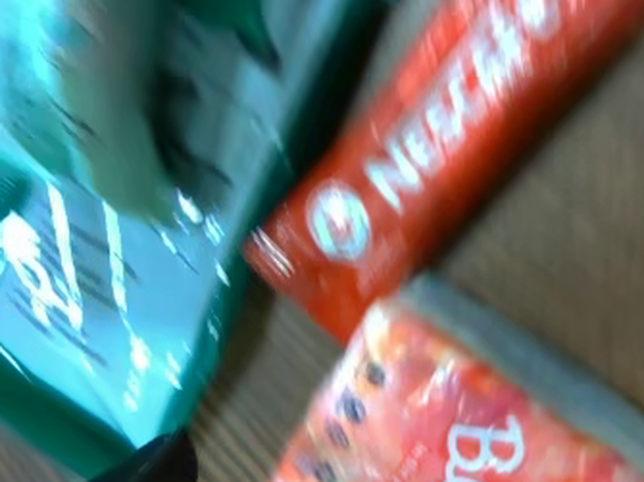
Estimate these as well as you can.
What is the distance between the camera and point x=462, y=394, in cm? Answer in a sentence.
The camera sees point x=462, y=394 at a depth of 10.1 cm.
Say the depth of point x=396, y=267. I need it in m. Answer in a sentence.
Point x=396, y=267 sits 0.123 m from the camera.
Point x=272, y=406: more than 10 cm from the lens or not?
Yes
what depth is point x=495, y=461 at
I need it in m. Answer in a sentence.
From the lens, point x=495, y=461 is about 0.099 m away.
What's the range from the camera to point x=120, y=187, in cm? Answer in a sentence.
From the lens, point x=120, y=187 is about 13.0 cm away.
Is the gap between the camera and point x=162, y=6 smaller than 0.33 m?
Yes
